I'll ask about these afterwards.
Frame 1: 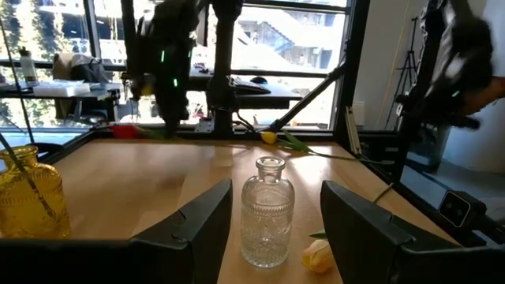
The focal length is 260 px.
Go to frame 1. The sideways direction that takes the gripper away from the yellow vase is right.
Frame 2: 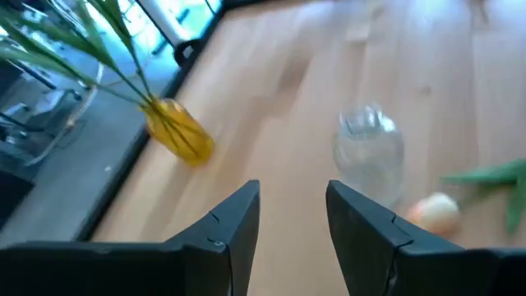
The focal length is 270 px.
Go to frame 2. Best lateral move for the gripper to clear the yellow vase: right.
